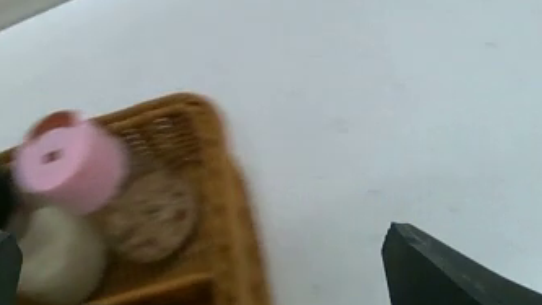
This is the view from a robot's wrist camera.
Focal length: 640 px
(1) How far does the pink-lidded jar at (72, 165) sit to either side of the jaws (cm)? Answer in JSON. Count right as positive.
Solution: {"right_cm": -6.8}
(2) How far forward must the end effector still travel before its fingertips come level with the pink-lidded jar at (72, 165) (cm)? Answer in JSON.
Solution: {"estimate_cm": 12.2}
